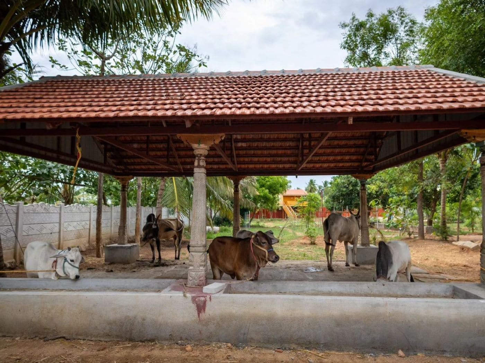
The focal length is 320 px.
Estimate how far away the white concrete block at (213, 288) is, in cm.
456.6
